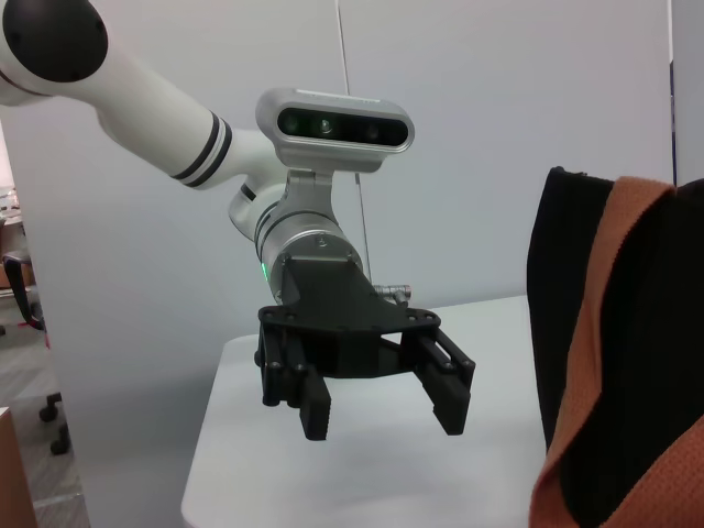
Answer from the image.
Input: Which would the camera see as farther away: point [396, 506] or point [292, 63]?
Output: point [292, 63]
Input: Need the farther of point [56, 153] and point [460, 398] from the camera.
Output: point [56, 153]
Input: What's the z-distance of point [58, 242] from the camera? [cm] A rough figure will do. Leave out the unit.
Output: 81
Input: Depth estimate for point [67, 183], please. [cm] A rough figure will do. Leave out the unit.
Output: 80
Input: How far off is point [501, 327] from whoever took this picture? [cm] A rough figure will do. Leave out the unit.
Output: 78
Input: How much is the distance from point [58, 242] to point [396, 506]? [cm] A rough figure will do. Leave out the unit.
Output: 57
